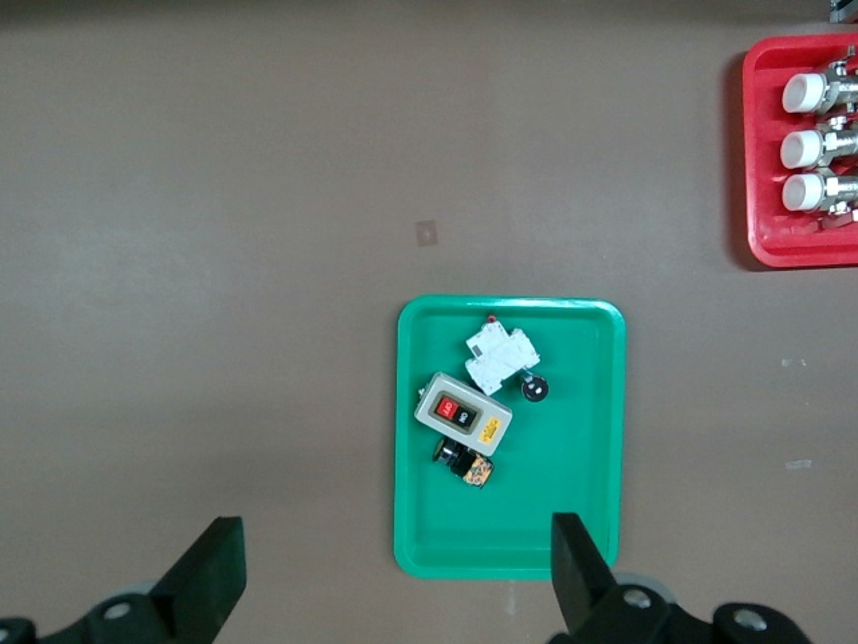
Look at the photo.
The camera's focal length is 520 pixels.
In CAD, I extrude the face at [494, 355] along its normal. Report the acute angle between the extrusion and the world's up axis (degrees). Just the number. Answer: 2
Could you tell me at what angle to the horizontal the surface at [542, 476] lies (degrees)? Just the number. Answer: 1
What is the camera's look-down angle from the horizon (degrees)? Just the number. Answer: 88
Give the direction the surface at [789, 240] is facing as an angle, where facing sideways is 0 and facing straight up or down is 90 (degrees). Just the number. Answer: 86
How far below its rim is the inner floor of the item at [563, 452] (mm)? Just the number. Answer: 25
